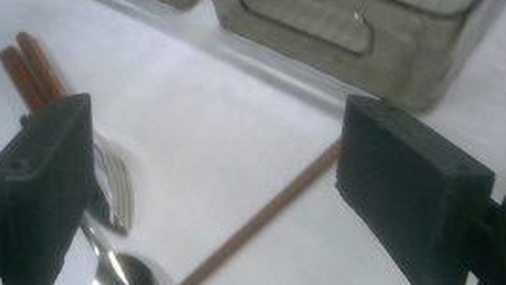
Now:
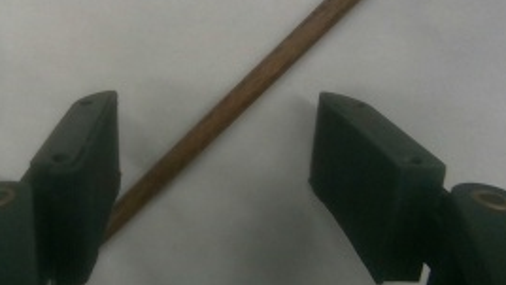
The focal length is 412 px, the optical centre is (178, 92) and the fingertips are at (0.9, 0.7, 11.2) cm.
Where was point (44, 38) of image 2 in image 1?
[171, 185]
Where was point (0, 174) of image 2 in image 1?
[139, 251]
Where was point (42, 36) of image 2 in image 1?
[170, 184]
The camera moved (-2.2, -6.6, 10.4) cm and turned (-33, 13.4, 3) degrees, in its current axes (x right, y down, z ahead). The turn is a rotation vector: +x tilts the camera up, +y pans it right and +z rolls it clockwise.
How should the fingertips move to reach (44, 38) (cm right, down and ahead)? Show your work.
Same point in image 1: (171, 185)
Lens distortion: small
With the camera's turn undone = (171, 185) rotated by (33, -13.4, -3) degrees = (66, -59)
Shift in y = -59 - 38 = -97 px
Pixels from centre = -59 - 92 = -151 px
Depth = (focal length · move down - pixels from centre · move ahead) / shift = (412 · (-6.6) - (-151) · 10.4) / (-97) = (-2719.2 - (-1570.4)) / (-97) = -1148.8 / (-97) = 11.8 cm
Right of the camera = (x - centre x) · depth / focal length = (44 - 178) · 11.8 / 412 = -3.8 cm
Down from the camera = (y - centre y) · depth / focal length = (38 - 92) · 11.8 / 412 = -1.5 cm
Offset = (right, down, depth) - fingertips = (-3.8, -1.5, 11.8) - (0.9, 0.7, 11.2) = (-4.7, -2.2, 0.6) cm
Between the fingers? no
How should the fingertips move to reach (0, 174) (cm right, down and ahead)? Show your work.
Same point in image 1: (139, 251)
Lens distortion: small
With the camera's turn undone = (139, 251) rotated by (33, -13.4, -3) degrees = (42, 10)
Shift in y = 10 - 174 = -164 px
Pixels from centre = 10 - 92 = -82 px
Depth = (focal length · move down - pixels from centre · move ahead) / shift = (412 · (-6.6) - (-82) · 10.4) / (-164) = (-2719.2 - (-852.8)) / (-164) = -1866.4 / (-164) = 11.4 cm
Right of the camera = (x - centre x) · depth / focal length = (0 - 178) · 11.4 / 412 = -4.9 cm
Down from the camera = (y - centre y) · depth / focal length = (174 - 92) · 11.4 / 412 = 2.3 cm
Offset = (right, down, depth) - fingertips = (-4.9, 2.3, 11.4) - (0.9, 0.7, 11.2) = (-5.8, 1.6, 0.2) cm
Between the fingers? no
